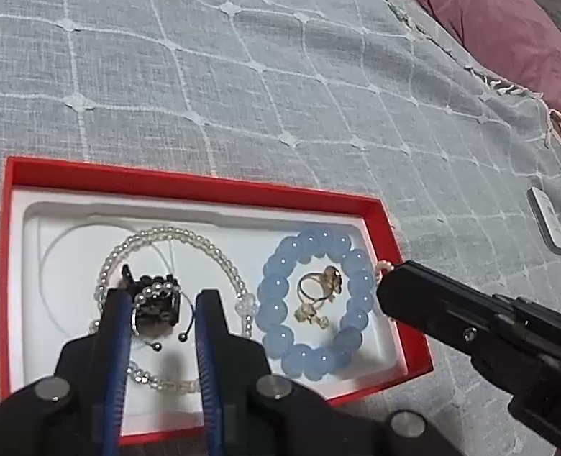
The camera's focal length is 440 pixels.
**Question:** Measured from the camera, is the spot at 462,341 farther than the spot at 419,405? (yes/no)
**Answer:** no

**Question:** Measured from the camera, is the spot at 230,292 farther than the spot at 311,183? (yes/no)
**Answer:** no

**Question:** Measured from the camera, is the spot at 52,0 farther than the spot at 42,208? (yes/no)
**Answer:** yes

**Question:** what is distance of the spot at 286,372 to the camera
I need it in m. Just the number.
**Answer:** 0.169

**Question:** Let me check the distance from the spot at 230,292 to the spot at 419,405. I need it in m. Just the number.
**Answer:** 0.162

**Question:** What's the 3D distance the spot at 286,372 to the spot at 52,0 (m)? Just the number.
**Answer:** 0.269

